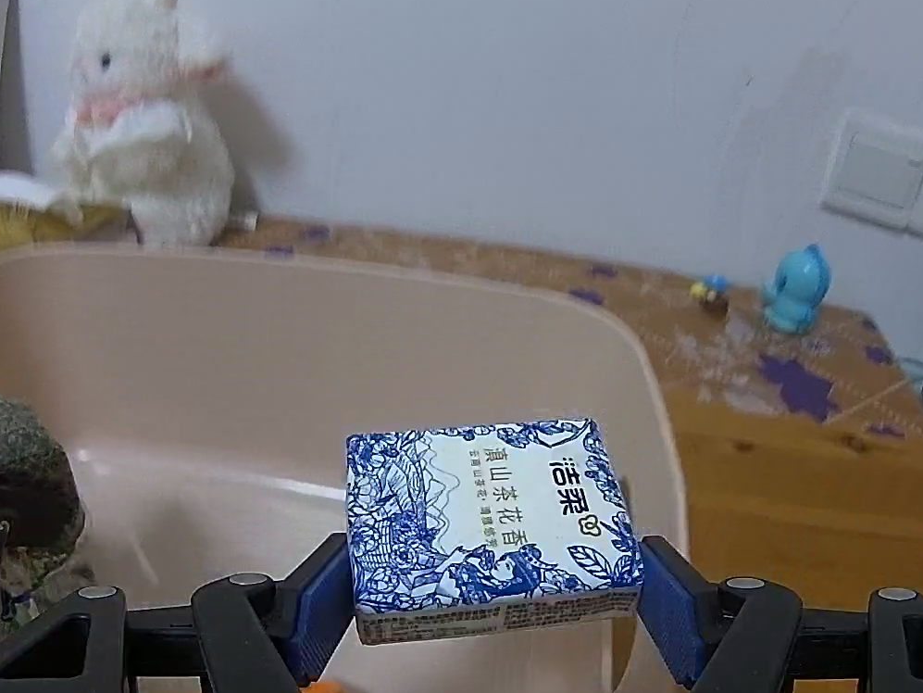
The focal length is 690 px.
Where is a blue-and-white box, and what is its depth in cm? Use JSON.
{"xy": [501, 525], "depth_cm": 13.3}
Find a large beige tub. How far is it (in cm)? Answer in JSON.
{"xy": [203, 387], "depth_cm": 29.5}
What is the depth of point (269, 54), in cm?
51.1
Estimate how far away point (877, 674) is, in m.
0.066
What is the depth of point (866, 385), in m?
0.465
